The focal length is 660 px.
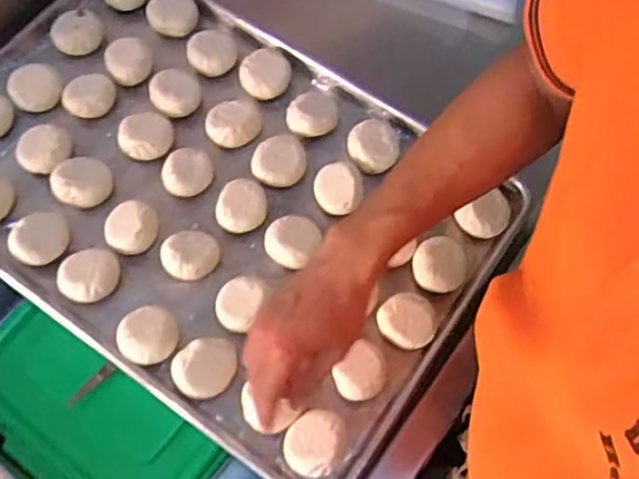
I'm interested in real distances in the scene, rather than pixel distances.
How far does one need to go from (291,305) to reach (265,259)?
0.712ft

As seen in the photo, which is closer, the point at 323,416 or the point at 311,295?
the point at 311,295

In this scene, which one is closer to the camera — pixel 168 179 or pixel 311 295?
pixel 311 295

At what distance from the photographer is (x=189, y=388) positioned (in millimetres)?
615

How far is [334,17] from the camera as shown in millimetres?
899

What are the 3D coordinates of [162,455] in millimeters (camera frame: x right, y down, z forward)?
(-161, 221, 672)

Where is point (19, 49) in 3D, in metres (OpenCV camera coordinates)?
(-0.364, -0.231, 0.798)

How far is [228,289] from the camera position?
0.66 m

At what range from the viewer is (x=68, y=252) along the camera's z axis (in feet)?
2.25

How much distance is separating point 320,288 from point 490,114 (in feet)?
0.62

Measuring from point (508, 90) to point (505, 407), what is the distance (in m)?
0.24

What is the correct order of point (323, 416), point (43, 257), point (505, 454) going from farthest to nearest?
point (43, 257) → point (323, 416) → point (505, 454)

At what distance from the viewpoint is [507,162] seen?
1.751 feet

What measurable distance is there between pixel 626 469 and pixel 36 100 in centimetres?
73.1

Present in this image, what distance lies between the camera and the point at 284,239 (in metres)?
0.68

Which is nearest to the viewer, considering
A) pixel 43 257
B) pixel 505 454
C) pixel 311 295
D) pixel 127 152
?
pixel 505 454

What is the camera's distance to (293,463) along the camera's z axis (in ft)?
1.93

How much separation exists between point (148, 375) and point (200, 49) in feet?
1.29

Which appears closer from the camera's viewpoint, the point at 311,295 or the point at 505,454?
the point at 505,454

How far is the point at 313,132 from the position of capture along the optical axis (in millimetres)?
749

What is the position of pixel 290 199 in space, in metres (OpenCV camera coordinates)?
(-0.033, -0.046, 0.745)

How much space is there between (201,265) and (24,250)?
0.18 metres

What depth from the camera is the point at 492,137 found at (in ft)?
1.71
